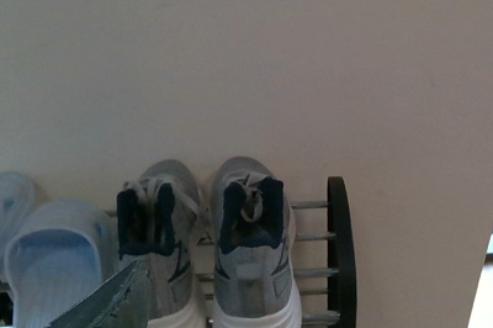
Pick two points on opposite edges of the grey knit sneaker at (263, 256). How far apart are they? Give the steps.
Actual span ~ 6.8 cm
Endpoints: (216, 257), (289, 256)
Span in pixels = sqrt((289 - 216)**2 + (257 - 256)**2) = 73 px
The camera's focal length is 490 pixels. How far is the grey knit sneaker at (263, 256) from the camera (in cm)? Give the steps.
Distance from the camera = focal length * actual span / span in pixels = 490 * 6.8 / 73 = 45.6 cm
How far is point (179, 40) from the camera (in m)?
0.534
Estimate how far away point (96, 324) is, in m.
0.078
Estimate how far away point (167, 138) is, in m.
0.594
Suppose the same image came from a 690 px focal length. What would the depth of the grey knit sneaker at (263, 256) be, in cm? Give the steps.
Distance from the camera = focal length * actual span / span in pixels = 690 * 6.8 / 73 = 64.3 cm
